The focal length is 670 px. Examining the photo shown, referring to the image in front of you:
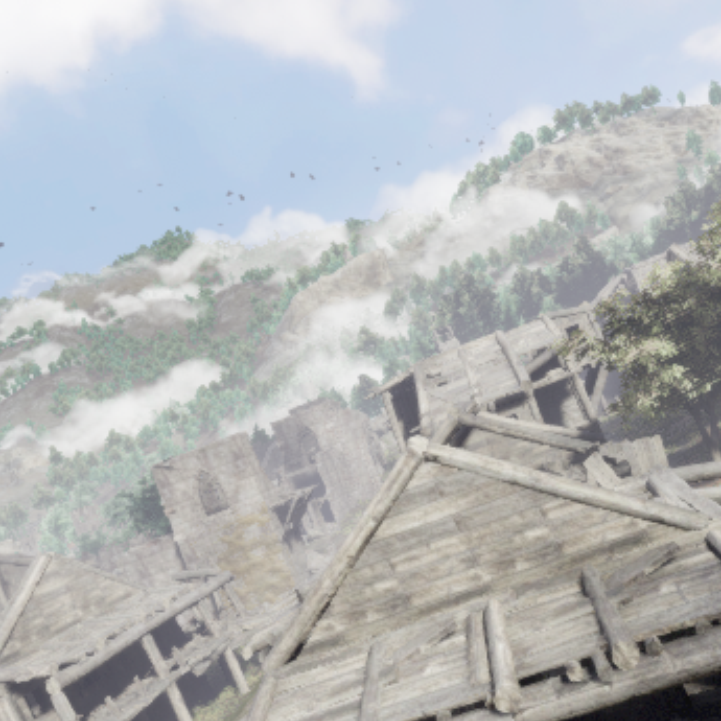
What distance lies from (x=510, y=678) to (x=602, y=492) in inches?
149

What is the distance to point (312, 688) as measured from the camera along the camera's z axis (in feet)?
38.8

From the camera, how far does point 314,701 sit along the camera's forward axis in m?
11.4

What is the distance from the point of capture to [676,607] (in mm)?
9624

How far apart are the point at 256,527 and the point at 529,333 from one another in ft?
70.4

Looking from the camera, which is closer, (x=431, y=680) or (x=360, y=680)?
(x=431, y=680)

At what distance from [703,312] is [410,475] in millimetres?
13922

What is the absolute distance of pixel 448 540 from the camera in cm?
1216

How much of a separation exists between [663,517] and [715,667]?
287 centimetres

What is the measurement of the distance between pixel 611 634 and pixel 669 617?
923mm

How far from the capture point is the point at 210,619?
3017cm

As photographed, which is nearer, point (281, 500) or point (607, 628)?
point (607, 628)

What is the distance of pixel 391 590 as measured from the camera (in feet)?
40.7

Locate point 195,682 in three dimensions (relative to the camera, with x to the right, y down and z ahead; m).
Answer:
(-7.32, 14.75, 30.57)

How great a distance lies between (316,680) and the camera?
1201 cm

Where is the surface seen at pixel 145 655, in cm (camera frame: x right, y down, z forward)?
(-900, 1272, 2904)

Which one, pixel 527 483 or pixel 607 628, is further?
pixel 527 483

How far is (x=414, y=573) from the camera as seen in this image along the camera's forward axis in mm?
12305

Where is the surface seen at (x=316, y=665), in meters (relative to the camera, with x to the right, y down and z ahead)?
(-0.76, 5.74, 12.32)

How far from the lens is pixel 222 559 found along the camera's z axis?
4250 centimetres

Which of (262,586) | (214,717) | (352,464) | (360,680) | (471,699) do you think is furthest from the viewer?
(352,464)

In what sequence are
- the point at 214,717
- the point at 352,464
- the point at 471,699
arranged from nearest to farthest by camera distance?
the point at 471,699, the point at 214,717, the point at 352,464

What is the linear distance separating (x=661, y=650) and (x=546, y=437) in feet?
38.1
